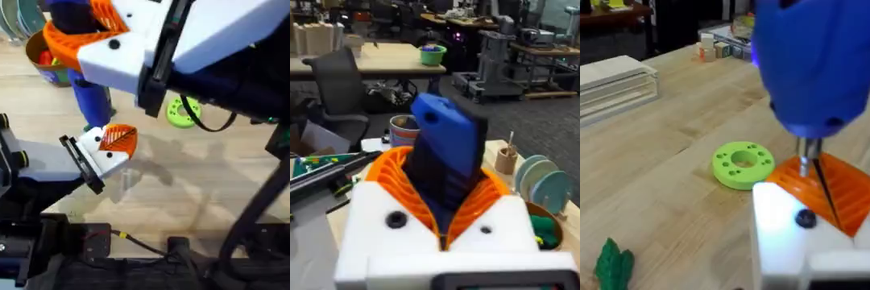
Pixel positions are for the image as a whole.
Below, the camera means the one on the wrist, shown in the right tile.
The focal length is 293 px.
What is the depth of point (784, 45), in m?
0.09
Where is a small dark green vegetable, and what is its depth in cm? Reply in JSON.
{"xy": [614, 264], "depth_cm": 27.1}
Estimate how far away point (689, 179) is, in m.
0.40
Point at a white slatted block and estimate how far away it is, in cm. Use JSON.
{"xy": [595, 87], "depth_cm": 49.6}
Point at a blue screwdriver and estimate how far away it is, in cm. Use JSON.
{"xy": [821, 65], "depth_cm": 8.4}
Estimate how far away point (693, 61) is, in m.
0.72
